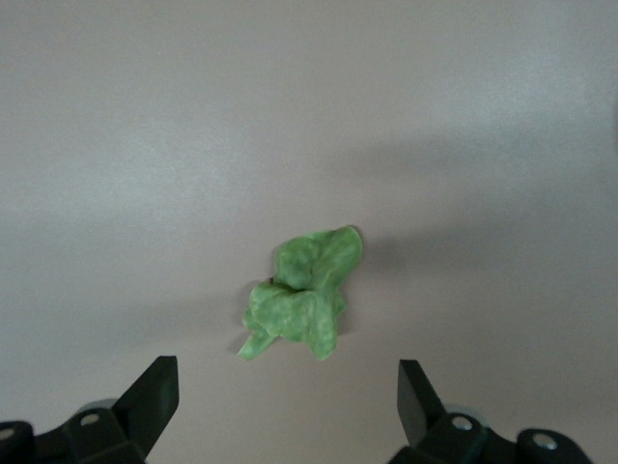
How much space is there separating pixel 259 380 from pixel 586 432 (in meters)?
0.32

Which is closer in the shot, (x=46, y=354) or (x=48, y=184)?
(x=48, y=184)

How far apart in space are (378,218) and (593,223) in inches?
7.39

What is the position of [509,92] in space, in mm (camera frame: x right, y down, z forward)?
(161, -117, 302)

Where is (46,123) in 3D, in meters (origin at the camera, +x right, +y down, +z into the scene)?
(-0.218, -0.093, 0.305)

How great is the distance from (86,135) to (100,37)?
7.8cm

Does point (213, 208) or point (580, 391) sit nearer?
point (213, 208)

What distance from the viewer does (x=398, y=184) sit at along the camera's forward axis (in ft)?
1.03

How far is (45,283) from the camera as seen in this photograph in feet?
1.08

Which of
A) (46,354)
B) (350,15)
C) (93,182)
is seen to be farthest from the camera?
(46,354)

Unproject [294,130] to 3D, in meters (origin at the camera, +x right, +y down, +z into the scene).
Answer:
(-0.014, -0.087, 0.307)

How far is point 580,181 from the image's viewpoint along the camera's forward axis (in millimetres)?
315

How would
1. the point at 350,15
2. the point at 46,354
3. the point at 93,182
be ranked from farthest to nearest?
the point at 46,354
the point at 93,182
the point at 350,15

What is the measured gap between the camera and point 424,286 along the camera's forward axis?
13.05 inches

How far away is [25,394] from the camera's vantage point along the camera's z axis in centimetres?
34.9

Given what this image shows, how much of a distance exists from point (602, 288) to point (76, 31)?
49.4cm

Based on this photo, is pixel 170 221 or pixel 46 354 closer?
pixel 170 221

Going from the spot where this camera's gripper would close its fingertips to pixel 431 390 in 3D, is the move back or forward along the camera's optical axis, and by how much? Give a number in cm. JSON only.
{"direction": "back", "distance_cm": 3.9}

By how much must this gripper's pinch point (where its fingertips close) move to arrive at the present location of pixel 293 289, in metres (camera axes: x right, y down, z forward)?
(-0.006, -0.018, 0.149)

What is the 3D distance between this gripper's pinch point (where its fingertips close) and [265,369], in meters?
0.19

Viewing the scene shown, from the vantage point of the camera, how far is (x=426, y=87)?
0.30m

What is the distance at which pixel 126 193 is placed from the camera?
31.6cm

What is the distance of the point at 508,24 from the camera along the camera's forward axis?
293 millimetres

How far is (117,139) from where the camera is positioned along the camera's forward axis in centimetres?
30.8

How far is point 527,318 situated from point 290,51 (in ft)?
1.02

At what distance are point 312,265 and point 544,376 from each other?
0.805 feet

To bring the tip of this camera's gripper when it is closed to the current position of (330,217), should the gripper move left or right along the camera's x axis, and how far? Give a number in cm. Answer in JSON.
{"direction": "right", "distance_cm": 2.6}
